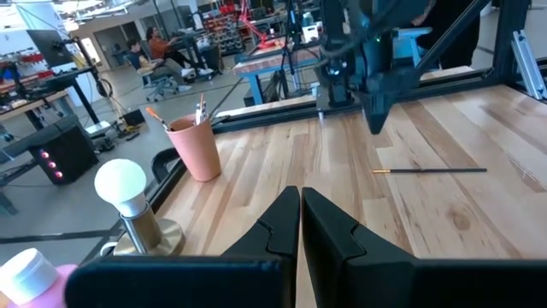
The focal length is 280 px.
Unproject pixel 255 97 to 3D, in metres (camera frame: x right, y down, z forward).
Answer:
(-0.123, -0.372, 1.775)

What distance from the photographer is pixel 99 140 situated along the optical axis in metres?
3.496

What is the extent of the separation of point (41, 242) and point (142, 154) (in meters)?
1.286

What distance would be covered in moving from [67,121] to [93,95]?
1.199 meters

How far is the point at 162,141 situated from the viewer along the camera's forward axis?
333.8cm

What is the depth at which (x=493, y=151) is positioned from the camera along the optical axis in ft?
1.420

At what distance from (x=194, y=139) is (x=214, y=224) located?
0.166 metres

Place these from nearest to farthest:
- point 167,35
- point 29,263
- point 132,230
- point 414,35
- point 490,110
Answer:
point 29,263 → point 132,230 → point 490,110 → point 414,35 → point 167,35

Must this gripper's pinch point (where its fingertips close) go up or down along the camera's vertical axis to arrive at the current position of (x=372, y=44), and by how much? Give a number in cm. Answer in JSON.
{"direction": "up", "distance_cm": 16.7}

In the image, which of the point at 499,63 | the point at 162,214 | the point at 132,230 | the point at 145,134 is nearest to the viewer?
the point at 132,230

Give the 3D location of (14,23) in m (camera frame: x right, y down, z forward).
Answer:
(-3.698, -1.883, 3.909)

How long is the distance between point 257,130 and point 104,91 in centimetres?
431.5

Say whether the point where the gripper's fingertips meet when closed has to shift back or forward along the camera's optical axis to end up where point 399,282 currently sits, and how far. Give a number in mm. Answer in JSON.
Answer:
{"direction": "back", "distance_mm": 71}

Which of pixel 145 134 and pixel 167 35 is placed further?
pixel 167 35

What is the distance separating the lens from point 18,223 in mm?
2413

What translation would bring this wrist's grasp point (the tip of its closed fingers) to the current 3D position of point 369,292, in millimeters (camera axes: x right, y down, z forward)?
(6, 5, -62)

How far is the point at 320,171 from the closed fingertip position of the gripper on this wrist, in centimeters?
39.7

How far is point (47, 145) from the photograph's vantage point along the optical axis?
2.718 metres

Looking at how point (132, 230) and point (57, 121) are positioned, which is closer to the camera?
point (132, 230)

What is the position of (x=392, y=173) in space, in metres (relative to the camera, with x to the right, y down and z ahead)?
(0.190, 0.028, 0.445)

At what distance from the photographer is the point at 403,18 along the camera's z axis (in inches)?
11.65

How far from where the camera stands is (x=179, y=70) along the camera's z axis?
5116mm

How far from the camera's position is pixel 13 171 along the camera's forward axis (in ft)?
9.409

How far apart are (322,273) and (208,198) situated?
0.456 m

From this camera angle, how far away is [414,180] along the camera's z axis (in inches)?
16.39

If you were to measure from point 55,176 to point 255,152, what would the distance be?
3190mm

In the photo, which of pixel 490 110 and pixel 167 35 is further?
pixel 167 35
